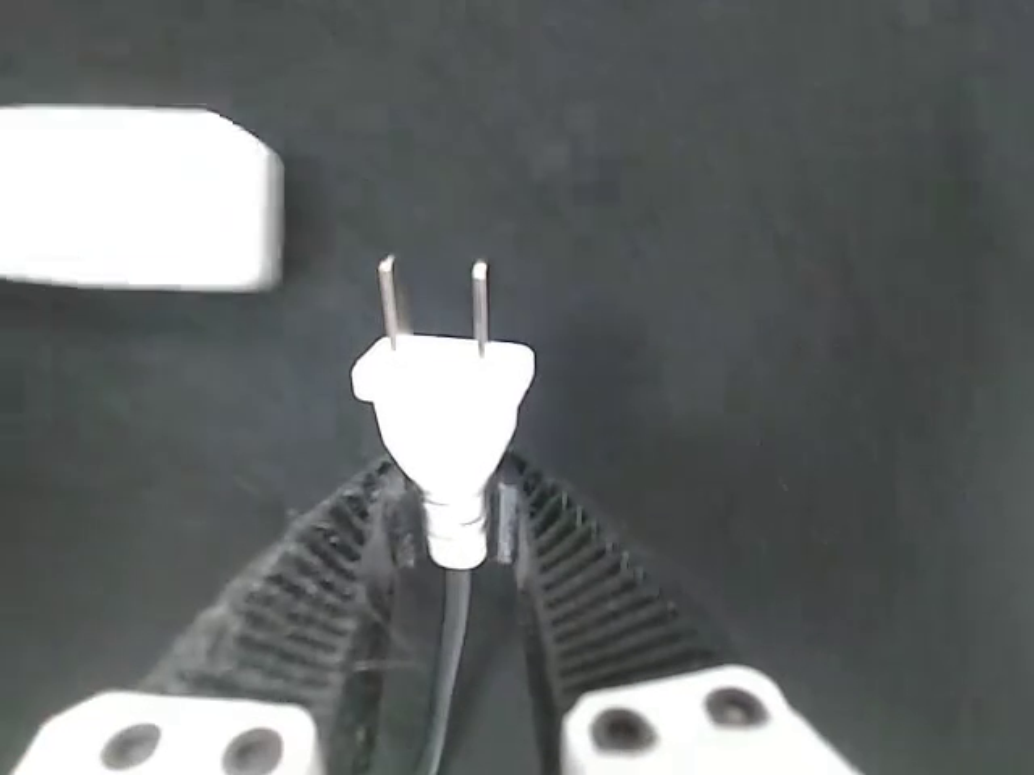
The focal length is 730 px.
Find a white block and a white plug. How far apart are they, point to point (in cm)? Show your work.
White block: at (128, 194), depth ≈ 13.0 cm
White plug: at (445, 402), depth ≈ 11.4 cm
Gap across the image ≈ 6.7 cm
Depth gap = 13.0 - 11.4 = 1.6 cm
Distance = √(gap across the image² + depth gap²) = √(6.7² + 1.6²) = 6.9 cm
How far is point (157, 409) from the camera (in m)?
0.153
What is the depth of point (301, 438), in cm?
15.8
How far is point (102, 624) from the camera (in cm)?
15.7
